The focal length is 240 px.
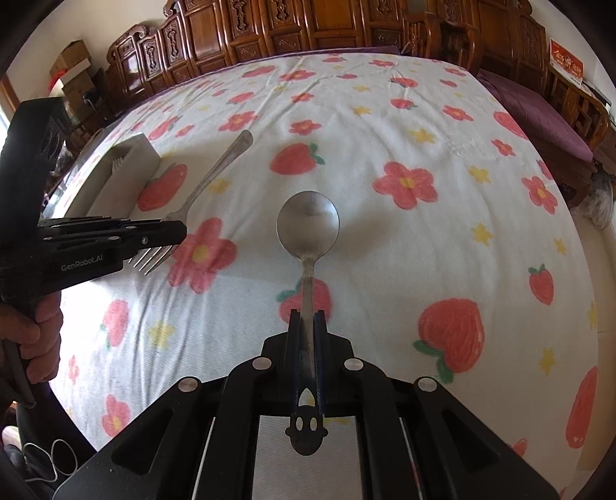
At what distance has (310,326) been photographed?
11.4 centimetres

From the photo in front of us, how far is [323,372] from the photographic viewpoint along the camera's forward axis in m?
0.077

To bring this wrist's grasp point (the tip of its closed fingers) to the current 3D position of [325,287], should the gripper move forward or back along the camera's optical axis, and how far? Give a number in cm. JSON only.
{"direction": "forward", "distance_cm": 2.1}

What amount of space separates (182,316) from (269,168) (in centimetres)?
15.3

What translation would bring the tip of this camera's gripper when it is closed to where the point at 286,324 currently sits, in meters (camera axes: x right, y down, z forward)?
(-0.014, 0.004, 0.015)

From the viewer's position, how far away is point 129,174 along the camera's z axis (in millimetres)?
221

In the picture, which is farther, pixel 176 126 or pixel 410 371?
pixel 176 126

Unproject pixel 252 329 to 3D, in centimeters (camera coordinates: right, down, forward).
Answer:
(-3.5, 4.5, 14.5)

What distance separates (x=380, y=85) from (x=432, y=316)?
33.9 centimetres

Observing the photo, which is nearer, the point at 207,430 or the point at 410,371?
the point at 207,430

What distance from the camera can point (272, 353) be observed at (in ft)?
0.291

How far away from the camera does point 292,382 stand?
73 mm

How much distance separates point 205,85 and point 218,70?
747mm

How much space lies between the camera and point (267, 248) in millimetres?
172

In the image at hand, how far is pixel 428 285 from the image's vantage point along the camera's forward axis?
0.454 ft

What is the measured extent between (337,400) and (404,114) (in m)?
0.299

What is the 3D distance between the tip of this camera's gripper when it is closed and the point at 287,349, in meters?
0.042

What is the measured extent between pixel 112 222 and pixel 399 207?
230 millimetres

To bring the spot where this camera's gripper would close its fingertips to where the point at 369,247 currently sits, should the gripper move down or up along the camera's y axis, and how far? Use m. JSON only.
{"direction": "up", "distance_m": 0.045}

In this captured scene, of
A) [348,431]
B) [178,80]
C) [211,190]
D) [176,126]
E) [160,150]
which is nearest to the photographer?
[348,431]

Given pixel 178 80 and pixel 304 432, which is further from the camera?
pixel 178 80

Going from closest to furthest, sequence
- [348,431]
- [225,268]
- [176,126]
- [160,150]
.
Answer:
[348,431] → [225,268] → [160,150] → [176,126]

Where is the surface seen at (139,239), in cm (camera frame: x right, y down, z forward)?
(-10.9, -1.3, 12.7)

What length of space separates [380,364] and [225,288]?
11.5cm

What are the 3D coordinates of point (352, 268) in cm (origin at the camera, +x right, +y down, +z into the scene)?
(3.0, 0.6, 15.4)

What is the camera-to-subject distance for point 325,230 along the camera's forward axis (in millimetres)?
151

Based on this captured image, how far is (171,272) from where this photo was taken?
17.8 cm
